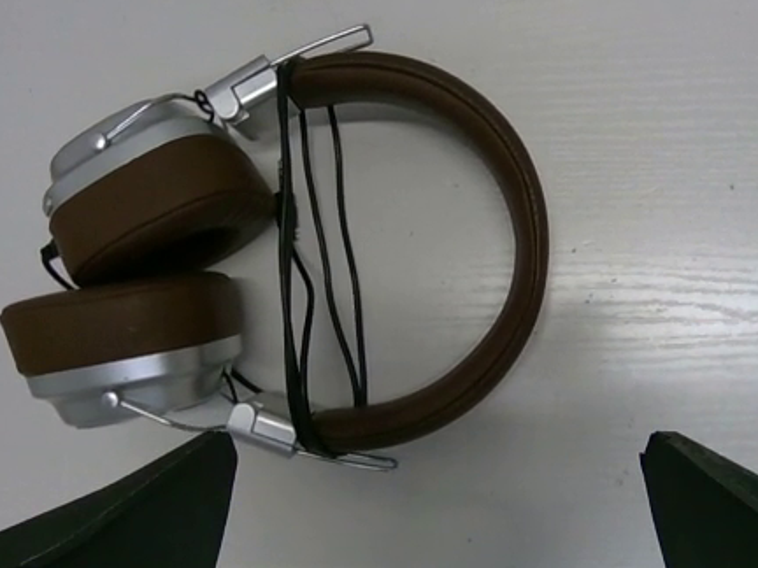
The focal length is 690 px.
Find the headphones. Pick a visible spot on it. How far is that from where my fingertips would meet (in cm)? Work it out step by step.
Where the fingertips would meet: at (438, 445), depth ≈ 14.9 cm
Headphones: at (155, 195), depth ≈ 21.9 cm
Ahead = object depth - fingertip depth = 21.9 - 14.9 = 7.0 cm
Right of the fingertips ≈ -9.2 cm
Down from the fingertips ≈ -6.9 cm
Straight-line distance = √(ahead² + right² + down²) = √(7.0² + (-9.2)² + (-6.9)²) = 13.5 cm
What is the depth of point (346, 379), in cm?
28.0
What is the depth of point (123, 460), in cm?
29.7
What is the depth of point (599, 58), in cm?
26.2
